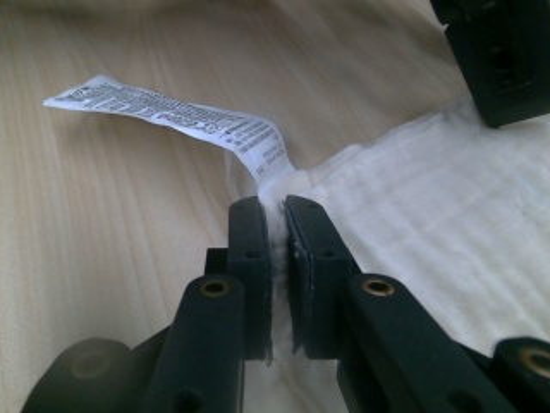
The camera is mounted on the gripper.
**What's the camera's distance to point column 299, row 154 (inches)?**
5.2 inches

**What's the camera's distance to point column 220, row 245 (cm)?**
10.7 centimetres

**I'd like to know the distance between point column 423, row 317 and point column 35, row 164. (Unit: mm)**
138 millimetres

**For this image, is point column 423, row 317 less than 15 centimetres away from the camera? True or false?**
true

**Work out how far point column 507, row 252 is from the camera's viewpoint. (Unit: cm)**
11.3 centimetres

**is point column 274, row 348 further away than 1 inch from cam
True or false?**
true

